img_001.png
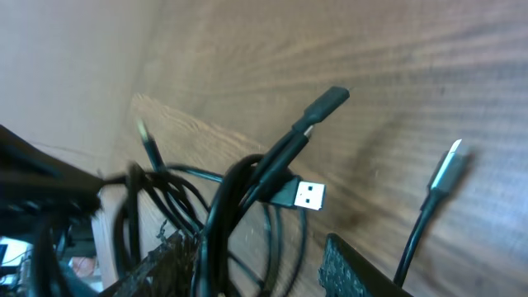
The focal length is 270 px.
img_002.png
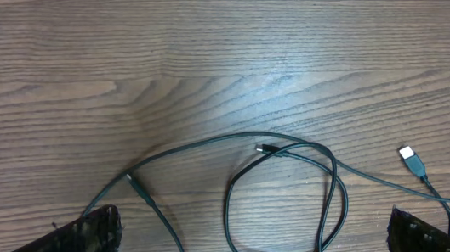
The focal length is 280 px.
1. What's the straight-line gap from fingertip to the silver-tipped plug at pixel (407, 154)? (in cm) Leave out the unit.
29.6
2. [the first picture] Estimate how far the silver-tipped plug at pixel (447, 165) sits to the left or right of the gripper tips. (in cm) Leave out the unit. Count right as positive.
10.8
